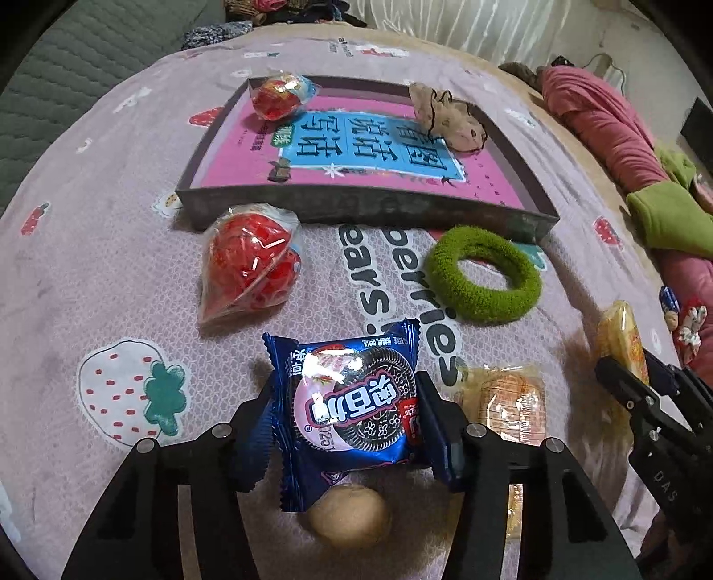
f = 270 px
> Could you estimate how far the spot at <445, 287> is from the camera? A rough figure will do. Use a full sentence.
The distance between the camera and the spot at <445, 287> comes out to 0.15 meters.
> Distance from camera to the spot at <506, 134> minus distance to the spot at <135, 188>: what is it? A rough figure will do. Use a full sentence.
The spot at <506, 134> is farther from the camera than the spot at <135, 188> by 0.13 meters.
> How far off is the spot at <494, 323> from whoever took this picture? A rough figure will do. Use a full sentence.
As far as I can tell, the spot at <494, 323> is 0.15 meters from the camera.
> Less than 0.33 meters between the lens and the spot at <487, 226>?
yes
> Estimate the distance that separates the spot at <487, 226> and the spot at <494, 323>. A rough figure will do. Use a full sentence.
The 3D distance between the spot at <487, 226> and the spot at <494, 323> comes to 0.08 meters.
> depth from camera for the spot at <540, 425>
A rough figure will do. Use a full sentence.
Along the camera's viewing axis, the spot at <540, 425> is 0.10 meters out.
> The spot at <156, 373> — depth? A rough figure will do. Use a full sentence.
From the viewpoint of this photo, the spot at <156, 373> is 0.11 meters away.
